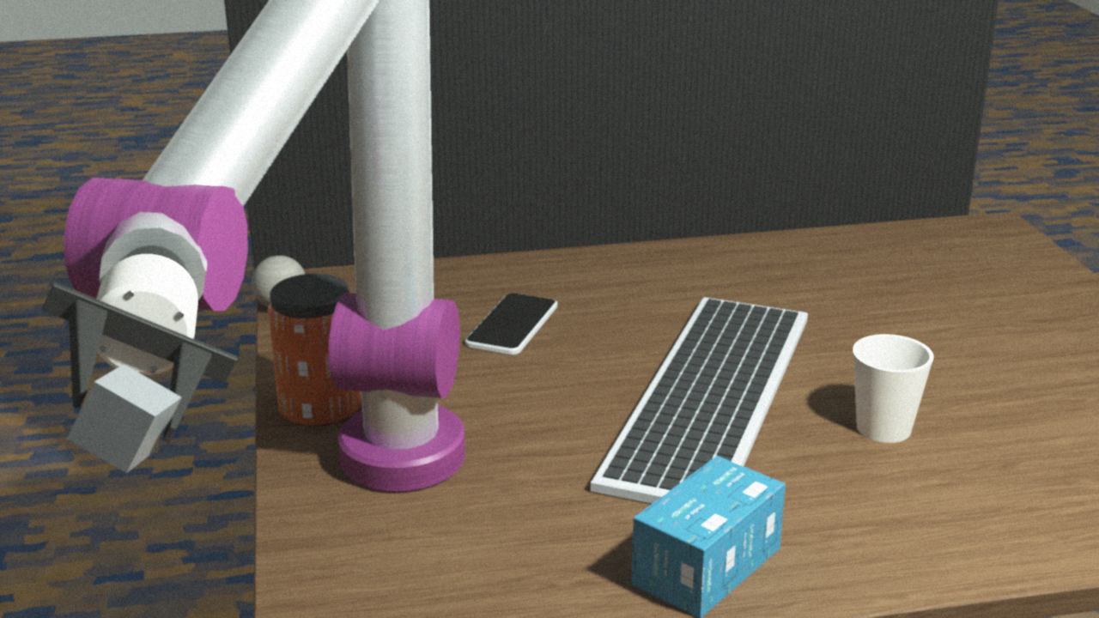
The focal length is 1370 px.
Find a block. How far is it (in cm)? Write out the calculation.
Location: (124, 418)
Endpoints: (100, 458), (146, 377)
Apparent size = √((146 - 100)² + (458 - 377)²) = 93 px
True size ≈ 5.2 cm
Distance = focal length × true size / apparent size = 1370 × 5.2 / 93 = 76.6 cm
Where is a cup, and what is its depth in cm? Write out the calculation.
Location: (889, 389)
Endpoints: (893, 336), (893, 442)
Apparent size = 442 - 336 = 106 px
True size ≈ 11.2 cm
Distance = focal length × true size / apparent size = 1370 × 11.2 / 106 = 144.8 cm
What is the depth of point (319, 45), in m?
1.101
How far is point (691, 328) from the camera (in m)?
1.606
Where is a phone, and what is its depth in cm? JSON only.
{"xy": [511, 324], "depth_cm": 163.8}
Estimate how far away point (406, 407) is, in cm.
131.8
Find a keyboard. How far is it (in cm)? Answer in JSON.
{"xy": [702, 398], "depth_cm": 146.1}
